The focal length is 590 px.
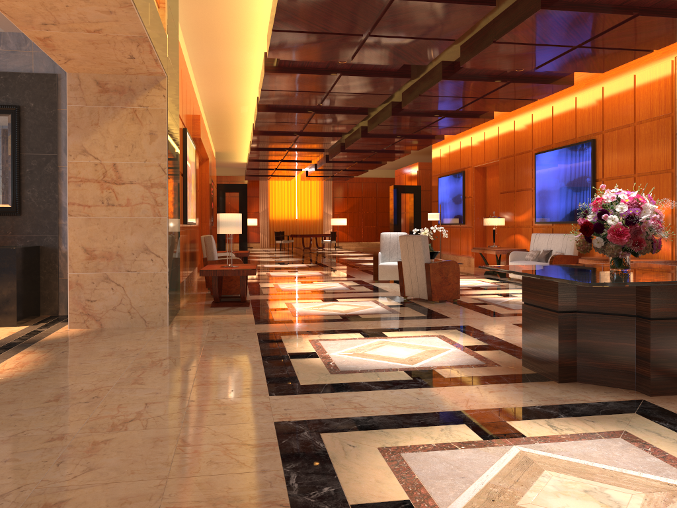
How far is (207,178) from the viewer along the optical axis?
14195 mm

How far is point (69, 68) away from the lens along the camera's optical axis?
239 inches

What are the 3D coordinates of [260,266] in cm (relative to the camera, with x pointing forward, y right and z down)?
(1622, -217, 99)

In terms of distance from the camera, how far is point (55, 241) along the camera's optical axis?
722 centimetres

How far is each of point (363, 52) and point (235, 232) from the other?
9.49 feet

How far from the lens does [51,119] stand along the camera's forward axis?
23.6 feet

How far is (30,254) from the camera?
22.5 ft

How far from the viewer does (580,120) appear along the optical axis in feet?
34.7

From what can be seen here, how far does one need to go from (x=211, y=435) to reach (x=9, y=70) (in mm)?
6084

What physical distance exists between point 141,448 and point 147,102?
4429 mm

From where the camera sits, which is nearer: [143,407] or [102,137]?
[143,407]

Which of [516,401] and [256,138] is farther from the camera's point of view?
[256,138]

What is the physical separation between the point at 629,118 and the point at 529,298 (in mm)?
6193

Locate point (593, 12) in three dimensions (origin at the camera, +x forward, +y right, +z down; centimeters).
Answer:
(605, 263, -225)

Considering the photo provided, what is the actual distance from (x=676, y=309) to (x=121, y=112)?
18.0 ft

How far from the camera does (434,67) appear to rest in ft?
29.9

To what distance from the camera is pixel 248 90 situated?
13321 mm

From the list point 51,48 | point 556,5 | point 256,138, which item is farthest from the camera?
point 256,138

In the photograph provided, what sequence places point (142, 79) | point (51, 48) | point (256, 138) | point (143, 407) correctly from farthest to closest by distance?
1. point (256, 138)
2. point (142, 79)
3. point (51, 48)
4. point (143, 407)

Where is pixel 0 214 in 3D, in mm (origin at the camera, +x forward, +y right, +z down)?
(7065, -4070, -192)

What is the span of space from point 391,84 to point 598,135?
381 centimetres

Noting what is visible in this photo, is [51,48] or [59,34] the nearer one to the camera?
[59,34]

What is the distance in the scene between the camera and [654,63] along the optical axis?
8.73 metres
